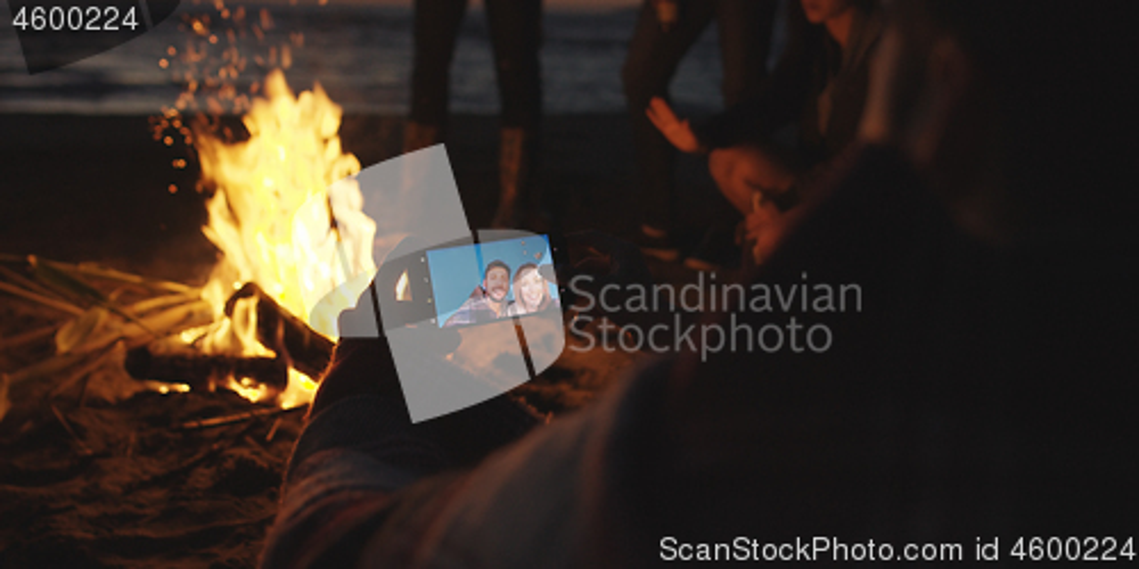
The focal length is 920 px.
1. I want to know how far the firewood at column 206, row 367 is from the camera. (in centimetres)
About 238.6cm.
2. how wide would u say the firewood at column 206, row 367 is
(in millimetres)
Around 83mm, I'd say.
